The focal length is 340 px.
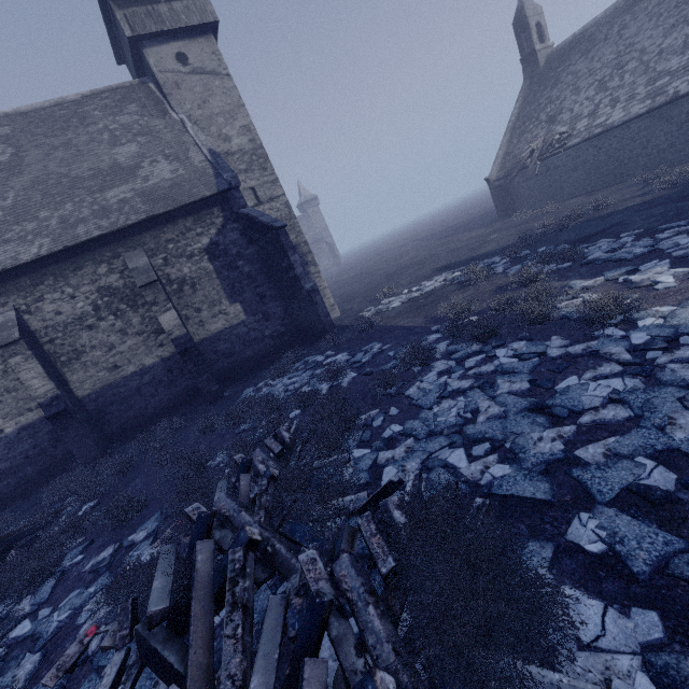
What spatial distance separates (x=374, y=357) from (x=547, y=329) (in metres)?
4.36

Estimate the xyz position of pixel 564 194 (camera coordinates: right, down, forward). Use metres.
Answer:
(13.73, -9.37, 21.48)

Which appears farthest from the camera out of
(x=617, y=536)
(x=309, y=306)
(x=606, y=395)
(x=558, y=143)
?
(x=558, y=143)

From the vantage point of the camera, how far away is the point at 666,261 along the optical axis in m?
7.12

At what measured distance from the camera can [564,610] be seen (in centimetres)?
246

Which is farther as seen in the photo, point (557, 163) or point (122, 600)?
point (557, 163)

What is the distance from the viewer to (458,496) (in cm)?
373

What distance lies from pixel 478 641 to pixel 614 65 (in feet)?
90.5

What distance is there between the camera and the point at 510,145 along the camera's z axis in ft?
80.4

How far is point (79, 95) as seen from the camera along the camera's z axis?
14422mm

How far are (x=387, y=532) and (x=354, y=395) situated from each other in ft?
12.7

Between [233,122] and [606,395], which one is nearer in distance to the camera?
[606,395]

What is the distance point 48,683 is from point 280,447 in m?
3.78

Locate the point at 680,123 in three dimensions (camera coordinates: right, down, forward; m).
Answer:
(15.40, -10.12, 15.77)

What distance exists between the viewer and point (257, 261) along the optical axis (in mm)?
14188

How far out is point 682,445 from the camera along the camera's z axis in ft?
10.9

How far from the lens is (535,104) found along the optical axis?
77.2 feet

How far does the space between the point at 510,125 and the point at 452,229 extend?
12.0 m

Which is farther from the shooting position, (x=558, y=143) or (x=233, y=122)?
(x=558, y=143)

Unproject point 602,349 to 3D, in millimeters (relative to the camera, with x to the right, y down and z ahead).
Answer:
(3947, 74, 5273)

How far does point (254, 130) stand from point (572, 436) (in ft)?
57.7

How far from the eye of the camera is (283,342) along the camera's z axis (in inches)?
585

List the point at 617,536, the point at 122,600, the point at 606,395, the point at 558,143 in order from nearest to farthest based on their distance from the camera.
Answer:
the point at 617,536
the point at 606,395
the point at 122,600
the point at 558,143
